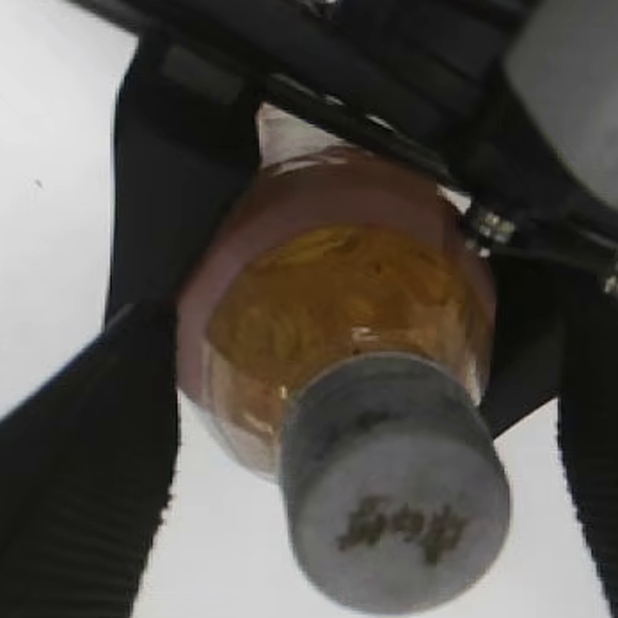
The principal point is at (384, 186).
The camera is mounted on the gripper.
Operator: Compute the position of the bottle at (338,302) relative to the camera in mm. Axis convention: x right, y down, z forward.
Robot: -7, 18, 133
